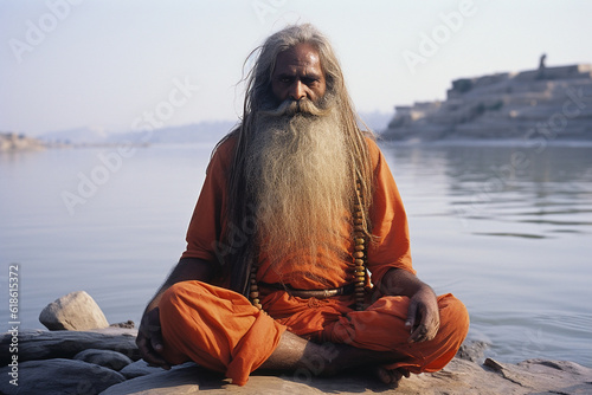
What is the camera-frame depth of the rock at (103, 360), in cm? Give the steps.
Edge pixels: (81, 351), (128, 364)
True size parallel to the image plane ≈ 21.4 cm
Size in pixels = √((128 − 81)² + (364 − 351)²) = 49 px
Focal length ≈ 730 px
Depth = focal length × true size ÷ size in pixels = 730 × 21.4 ÷ 49 = 318.8 cm
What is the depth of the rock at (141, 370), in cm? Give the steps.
Edge pixels: (124, 376), (161, 367)
True size parallel to the image plane ≈ 15.7 cm
Size in pixels = √((161 − 124)² + (376 − 367)²) = 38 px
Depth = focal length × true size ÷ size in pixels = 730 × 15.7 ÷ 38 = 301.6 cm
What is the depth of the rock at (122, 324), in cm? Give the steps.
Edge pixels: (109, 324), (135, 324)
True size parallel to the image plane ≈ 14.0 cm
Size in pixels = 135 − 109 = 26 px
Depth = focal length × true size ÷ size in pixels = 730 × 14.0 ÷ 26 = 393.1 cm
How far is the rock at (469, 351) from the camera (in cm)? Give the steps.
Edge pixels: (455, 355), (484, 355)
True size parallel to the image plane ≈ 14.0 cm
Size in pixels = 484 − 455 = 29 px
Depth = focal length × true size ÷ size in pixels = 730 × 14.0 ÷ 29 = 352.4 cm
